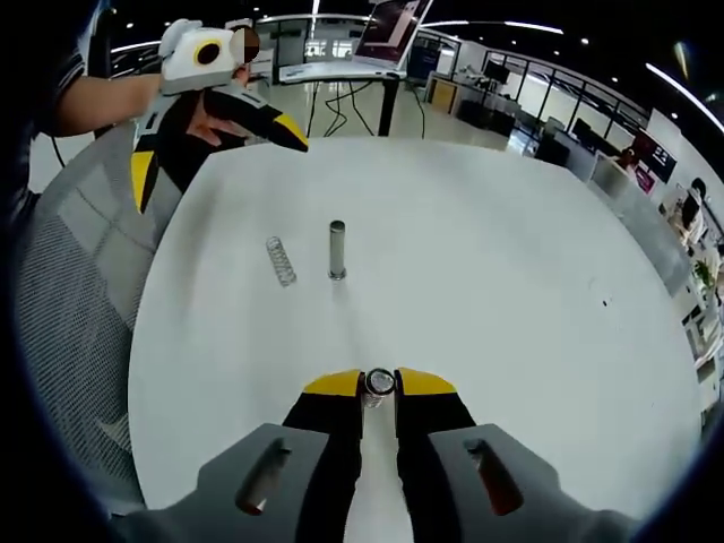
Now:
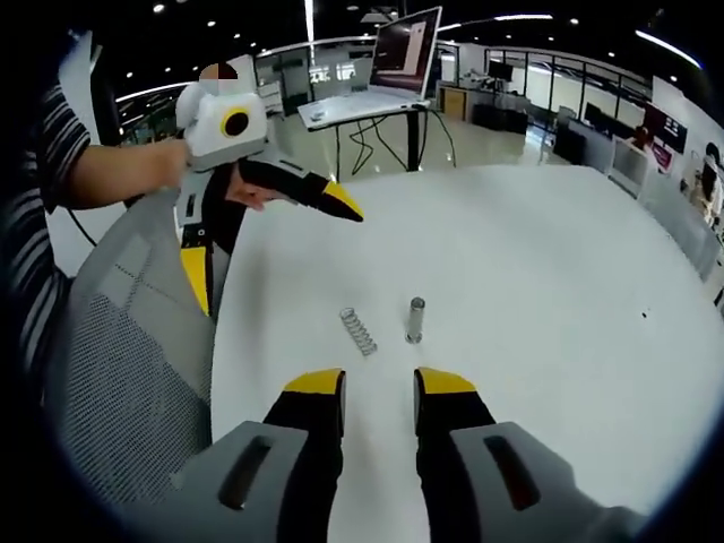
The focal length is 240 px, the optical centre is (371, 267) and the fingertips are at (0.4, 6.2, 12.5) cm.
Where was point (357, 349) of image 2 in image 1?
[277, 279]
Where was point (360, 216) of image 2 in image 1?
[305, 146]
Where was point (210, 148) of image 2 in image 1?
[181, 74]
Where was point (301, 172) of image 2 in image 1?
[258, 104]
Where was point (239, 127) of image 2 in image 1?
[210, 57]
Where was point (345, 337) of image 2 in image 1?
[268, 267]
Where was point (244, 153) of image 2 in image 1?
[210, 83]
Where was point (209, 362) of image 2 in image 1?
[141, 287]
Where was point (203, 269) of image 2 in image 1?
[146, 167]
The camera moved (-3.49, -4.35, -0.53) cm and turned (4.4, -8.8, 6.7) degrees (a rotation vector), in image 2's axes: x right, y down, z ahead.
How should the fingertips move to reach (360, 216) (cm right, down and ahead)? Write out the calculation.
Same point in image 1: (305, 146)
Lens distortion: too large to triangulate
Depth ≈ 22.3 cm
Right of the camera = (x - centre x) × depth / focal length = (360 - 371) × 22.3 / 240 = -1.0 cm
Down from the camera = (y - centre y) × depth / focal length = (216 - 267) × 22.3 / 240 = -4.7 cm
From the fingertips = (right, down, depth) - fingertips = (-1.0, -4.7, 22.3) - (0.4, 6.2, 12.5) = (-1.4, -10.9, 9.8) cm
Between the fingers? no
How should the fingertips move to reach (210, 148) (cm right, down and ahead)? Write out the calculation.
Same point in image 1: (181, 74)
Lens distortion: too large to triangulate
Depth ≈ 14.3 cm
Right of the camera ≈ -12.8 cm
Down from the camera ≈ -9.5 cm
From the fingertips = (right, down, depth) - fingertips = (-12.8, -9.5, 14.3) - (0.4, 6.2, 12.5) = (-13.2, -15.7, 1.8) cm
Between the fingers? no
